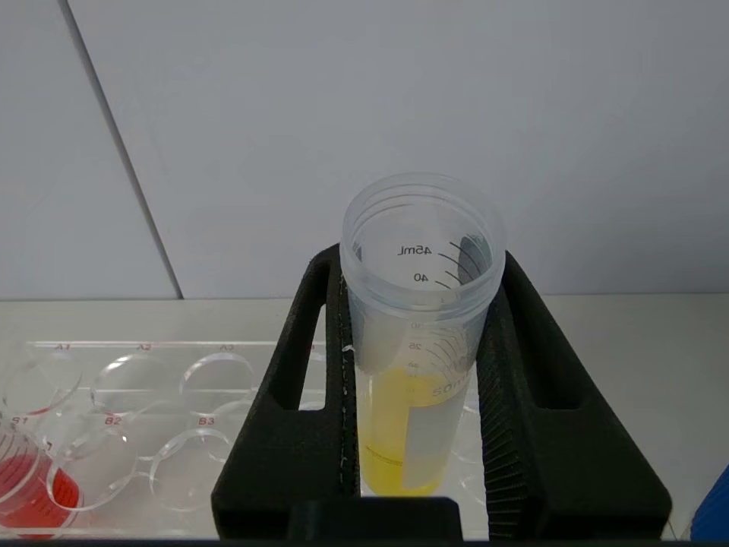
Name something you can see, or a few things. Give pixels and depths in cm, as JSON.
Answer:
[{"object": "yellow-pigment tube", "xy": [411, 365], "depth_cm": 10.7}]

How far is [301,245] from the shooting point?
309 millimetres

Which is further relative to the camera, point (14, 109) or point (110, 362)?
point (110, 362)

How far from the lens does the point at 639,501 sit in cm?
6.5

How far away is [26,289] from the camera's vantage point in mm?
337

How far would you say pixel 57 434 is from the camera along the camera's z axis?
0.259m

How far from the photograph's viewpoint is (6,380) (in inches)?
11.60

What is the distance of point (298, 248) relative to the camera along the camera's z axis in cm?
31.0

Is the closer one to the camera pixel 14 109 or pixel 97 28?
pixel 97 28

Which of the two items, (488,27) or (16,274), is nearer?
(488,27)

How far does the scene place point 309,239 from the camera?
0.306 meters

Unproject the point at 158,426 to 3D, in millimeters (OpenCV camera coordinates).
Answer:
(-104, 78, 250)

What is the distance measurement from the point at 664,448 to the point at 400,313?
0.751ft

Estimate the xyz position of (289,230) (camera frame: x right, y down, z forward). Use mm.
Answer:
(-45, -26, 300)

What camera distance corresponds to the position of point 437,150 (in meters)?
0.264

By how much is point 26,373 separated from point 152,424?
109 millimetres

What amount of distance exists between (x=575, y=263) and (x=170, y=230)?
255mm

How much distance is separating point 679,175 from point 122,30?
29.6 centimetres
